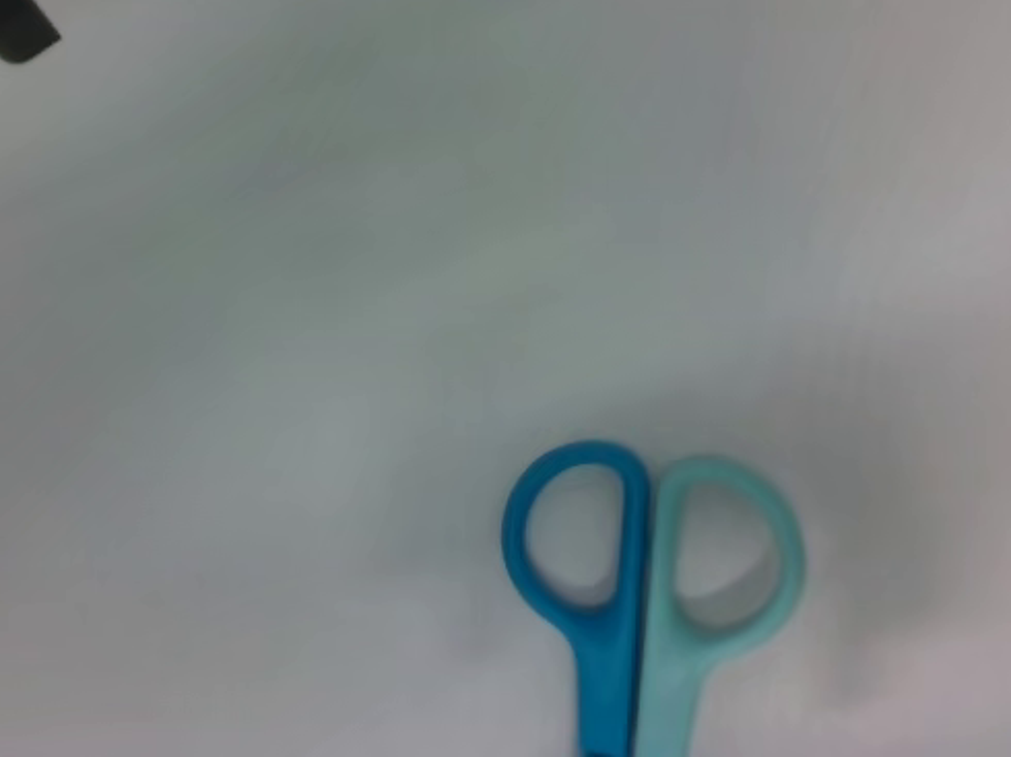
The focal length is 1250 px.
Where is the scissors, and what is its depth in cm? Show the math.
Position in the image: (646, 659)
Edges: (525, 599), (797, 599)
Span in pixels = 797 - 525 = 272 px
Physical span ≈ 4.7 cm
Distance = focal length * physical span / span in pixels = 1250 * 4.7 / 272 = 21.6 cm
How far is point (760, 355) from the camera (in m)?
0.228
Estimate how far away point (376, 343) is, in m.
0.243
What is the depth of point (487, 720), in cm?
22.8
